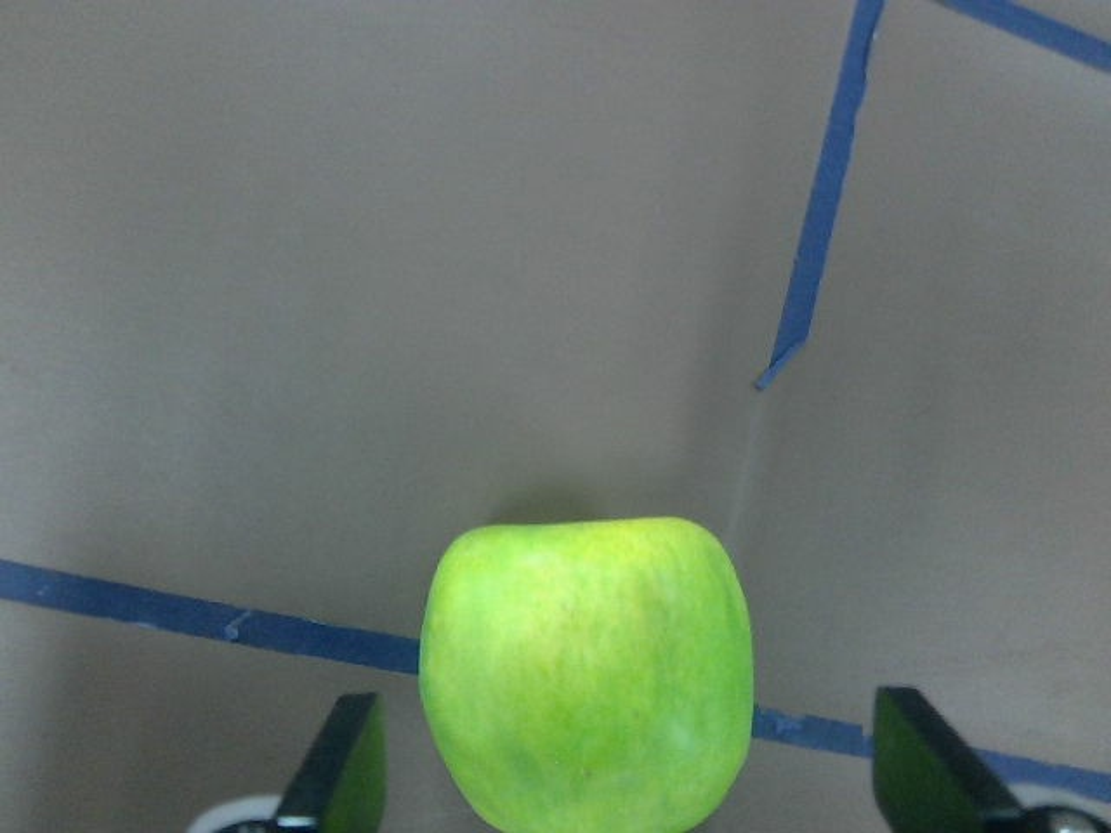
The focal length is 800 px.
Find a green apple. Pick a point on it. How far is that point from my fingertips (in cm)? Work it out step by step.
Where the fingertips would meet: pixel (622, 708), depth ~ 16.0 cm
Green apple: pixel (587, 646), depth ~ 17.8 cm
Forward = object depth - fingertip depth = 17.8 - 16.0 = 1.8 cm
Right of the fingertips ~ -0.6 cm
Down from the fingertips ~ -0.7 cm
Total distance = sqrt(forward**2 + right**2 + down**2) = sqrt(1.8**2 + (-0.6)**2 + (-0.7)**2) = 2.0 cm
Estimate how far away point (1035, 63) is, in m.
0.262
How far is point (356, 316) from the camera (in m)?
0.224
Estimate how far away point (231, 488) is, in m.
0.218
